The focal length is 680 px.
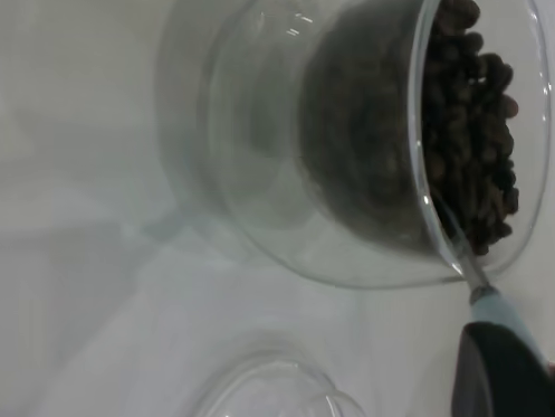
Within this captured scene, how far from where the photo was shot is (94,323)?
180 mm

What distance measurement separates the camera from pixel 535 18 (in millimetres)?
421

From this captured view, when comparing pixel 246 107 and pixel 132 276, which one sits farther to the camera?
pixel 246 107

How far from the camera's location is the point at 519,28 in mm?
412

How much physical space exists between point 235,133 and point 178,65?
0.097 feet

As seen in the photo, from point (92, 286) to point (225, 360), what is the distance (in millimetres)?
58

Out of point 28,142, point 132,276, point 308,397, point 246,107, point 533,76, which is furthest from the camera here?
point 533,76

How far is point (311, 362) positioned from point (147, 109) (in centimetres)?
11.4

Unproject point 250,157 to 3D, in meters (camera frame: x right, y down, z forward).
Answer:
(-0.009, -0.017, 0.224)

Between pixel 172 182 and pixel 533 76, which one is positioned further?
pixel 533 76

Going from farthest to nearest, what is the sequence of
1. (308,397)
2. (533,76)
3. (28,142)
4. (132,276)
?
(533,76) → (308,397) → (132,276) → (28,142)

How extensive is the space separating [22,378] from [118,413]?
0.03 meters

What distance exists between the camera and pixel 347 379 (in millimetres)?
270

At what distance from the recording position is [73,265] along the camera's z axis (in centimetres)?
17.4

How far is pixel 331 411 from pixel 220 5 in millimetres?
154

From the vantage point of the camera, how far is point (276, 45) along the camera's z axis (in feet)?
0.77

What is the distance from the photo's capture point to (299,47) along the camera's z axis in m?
0.24

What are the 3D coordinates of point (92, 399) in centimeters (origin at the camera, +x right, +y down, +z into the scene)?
(-4.9, 5.0, 18.0)

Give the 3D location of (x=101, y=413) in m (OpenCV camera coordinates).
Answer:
(-0.047, 0.054, 0.182)

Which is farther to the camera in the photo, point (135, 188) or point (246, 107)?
point (246, 107)

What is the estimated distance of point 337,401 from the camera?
0.869 ft

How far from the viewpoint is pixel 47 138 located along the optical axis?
0.17m
